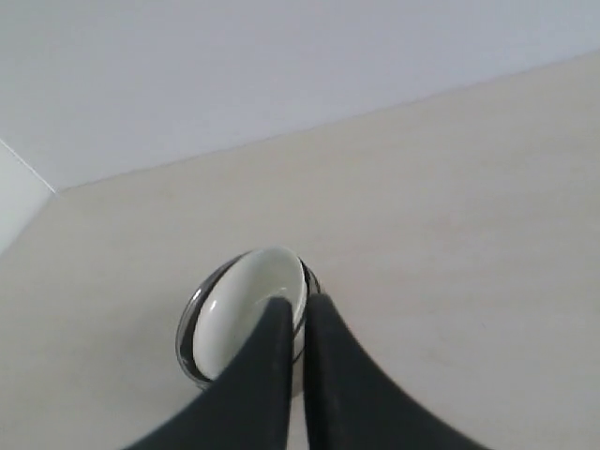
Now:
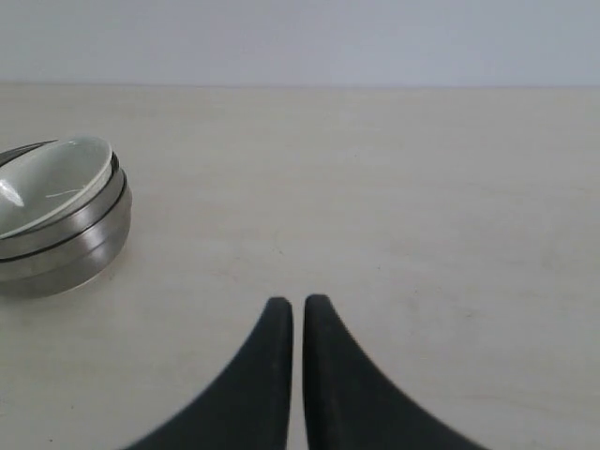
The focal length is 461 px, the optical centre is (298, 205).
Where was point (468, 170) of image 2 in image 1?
out of view
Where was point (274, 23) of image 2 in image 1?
[399, 51]
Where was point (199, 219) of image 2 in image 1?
[385, 293]
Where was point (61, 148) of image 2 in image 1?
[255, 260]
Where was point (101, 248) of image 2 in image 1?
hidden
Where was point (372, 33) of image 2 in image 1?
[511, 27]
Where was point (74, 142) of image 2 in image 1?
[264, 254]
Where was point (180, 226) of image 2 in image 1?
[370, 303]
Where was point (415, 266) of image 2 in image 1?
out of view
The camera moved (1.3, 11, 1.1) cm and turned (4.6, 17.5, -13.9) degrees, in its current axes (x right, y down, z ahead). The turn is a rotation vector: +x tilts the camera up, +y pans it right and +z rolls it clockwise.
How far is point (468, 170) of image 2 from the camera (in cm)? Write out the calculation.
Match in image 1: out of view, so can't triangulate
Estimated depth ~ 47.6 cm
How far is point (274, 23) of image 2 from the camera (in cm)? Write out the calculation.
Match in image 1: (399, 51)
Lens distortion: small
With the camera's turn undone = (399, 51) rotated by (-4.6, -17.5, 13.9) degrees = (285, 105)
Disparity in y = 105 - 23 = 82 px
Pixels from centre = 105 - 205 = -100 px
Depth = (focal length * move down - pixels from centre * move ahead) / disparity = (461 * 11 - (-100) * 1.1) / 82 = (5071 - (-110)) / 82 = 5181 / 82 = 63.2 cm
